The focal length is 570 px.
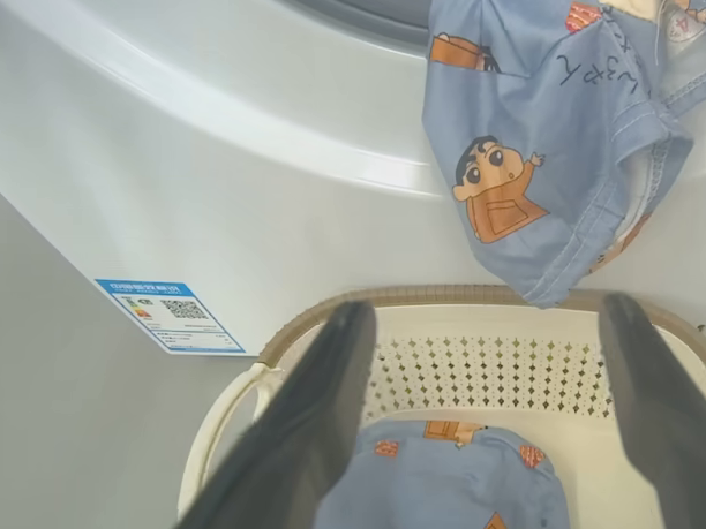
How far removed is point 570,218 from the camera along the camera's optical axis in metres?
0.234

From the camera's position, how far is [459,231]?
313mm

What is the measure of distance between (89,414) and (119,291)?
0.153 metres

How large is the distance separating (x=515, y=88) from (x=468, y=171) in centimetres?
4.1

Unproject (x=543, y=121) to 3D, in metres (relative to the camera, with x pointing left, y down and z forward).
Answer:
(-0.073, -0.055, 0.211)

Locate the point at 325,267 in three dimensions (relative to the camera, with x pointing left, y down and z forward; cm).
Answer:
(1.6, 0.2, 37.1)

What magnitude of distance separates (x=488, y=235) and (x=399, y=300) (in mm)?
133

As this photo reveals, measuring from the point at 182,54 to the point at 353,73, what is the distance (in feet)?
0.250

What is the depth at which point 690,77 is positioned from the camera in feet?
0.660

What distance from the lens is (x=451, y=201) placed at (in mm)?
298

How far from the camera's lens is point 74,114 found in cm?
30.3

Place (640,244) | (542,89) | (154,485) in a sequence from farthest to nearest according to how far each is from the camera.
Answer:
(154,485)
(640,244)
(542,89)

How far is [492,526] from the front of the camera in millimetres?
372

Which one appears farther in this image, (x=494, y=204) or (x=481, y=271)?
(x=481, y=271)

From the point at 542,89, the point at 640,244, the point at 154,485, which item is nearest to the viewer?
the point at 542,89

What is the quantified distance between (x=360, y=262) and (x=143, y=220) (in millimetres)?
125

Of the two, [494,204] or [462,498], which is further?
[462,498]

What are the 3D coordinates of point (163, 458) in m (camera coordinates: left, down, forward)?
(0.141, 0.148, 0.503)

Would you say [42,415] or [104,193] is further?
[42,415]

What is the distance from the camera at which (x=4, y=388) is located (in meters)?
0.583

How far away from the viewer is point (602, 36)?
194 millimetres

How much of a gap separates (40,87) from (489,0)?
208mm

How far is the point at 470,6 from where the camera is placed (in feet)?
0.715
